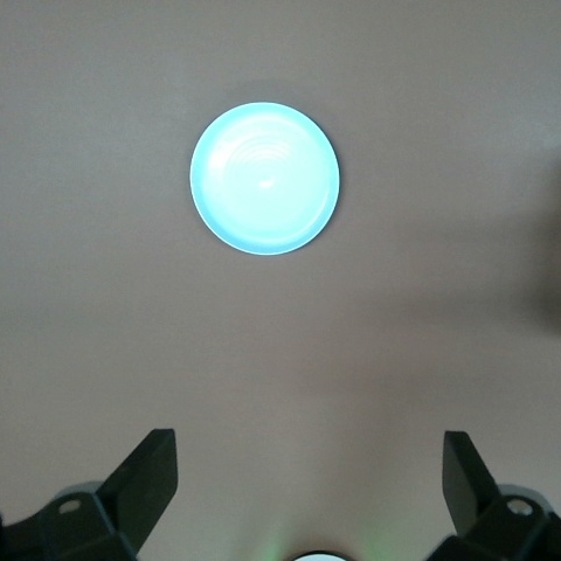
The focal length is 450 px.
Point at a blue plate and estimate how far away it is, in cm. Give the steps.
Location: (265, 172)
Endpoints: (264, 103), (264, 254)
Size in pixels = 254 - 103 = 151 px
Physical size ≈ 18.6 cm
Distance from the camera = focal length × physical size / size in pixels = 450 × 18.6 / 151 = 55.4 cm
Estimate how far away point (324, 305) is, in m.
0.62
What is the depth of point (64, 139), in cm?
57.6
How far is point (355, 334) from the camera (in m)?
0.63
